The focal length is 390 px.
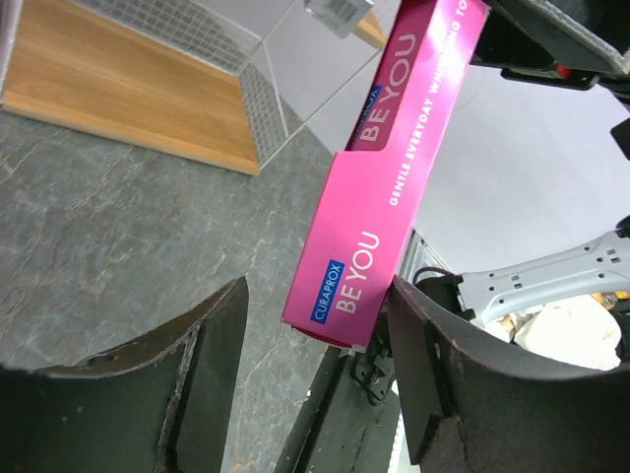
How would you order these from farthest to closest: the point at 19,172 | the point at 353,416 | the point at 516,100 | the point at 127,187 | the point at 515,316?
the point at 515,316, the point at 516,100, the point at 353,416, the point at 127,187, the point at 19,172

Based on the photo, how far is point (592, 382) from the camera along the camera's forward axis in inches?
1.62

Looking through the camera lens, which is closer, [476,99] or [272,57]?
[476,99]

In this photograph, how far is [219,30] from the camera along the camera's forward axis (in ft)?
1.913

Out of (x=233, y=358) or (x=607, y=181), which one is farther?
(x=607, y=181)

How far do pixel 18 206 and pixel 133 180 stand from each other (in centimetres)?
11.1

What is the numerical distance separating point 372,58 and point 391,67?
0.560m

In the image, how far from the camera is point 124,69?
46.5 centimetres

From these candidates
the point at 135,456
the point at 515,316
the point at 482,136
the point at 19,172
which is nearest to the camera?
the point at 135,456

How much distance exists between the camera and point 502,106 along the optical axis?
638 mm

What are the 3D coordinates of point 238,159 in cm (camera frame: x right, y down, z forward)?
(-11.3, -10.8, 53.2)

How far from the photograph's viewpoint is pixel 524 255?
769mm

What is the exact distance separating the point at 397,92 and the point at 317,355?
0.407 metres

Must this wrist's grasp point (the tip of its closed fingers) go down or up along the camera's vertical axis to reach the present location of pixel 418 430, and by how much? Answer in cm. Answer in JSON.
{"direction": "down", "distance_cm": 3.2}

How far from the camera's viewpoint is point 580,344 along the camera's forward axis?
80.0cm

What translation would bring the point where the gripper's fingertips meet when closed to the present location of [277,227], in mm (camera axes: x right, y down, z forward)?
(-60, -33, 394)

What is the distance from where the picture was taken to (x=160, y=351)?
0.079 metres

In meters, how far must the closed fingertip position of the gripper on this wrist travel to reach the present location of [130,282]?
0.285

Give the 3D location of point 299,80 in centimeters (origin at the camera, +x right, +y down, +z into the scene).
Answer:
(-3.9, -29.0, 71.0)

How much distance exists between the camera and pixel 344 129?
2.405 ft

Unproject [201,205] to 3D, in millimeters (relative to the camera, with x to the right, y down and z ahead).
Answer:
(-145, -39, 468)

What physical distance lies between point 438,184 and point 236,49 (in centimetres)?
43.4

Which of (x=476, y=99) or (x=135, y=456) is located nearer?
(x=135, y=456)

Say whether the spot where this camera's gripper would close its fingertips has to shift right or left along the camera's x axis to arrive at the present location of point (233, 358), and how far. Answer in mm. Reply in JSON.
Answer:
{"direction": "left", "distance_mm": 26}

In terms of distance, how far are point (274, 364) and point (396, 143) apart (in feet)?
1.176

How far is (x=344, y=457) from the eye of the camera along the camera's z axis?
0.440m
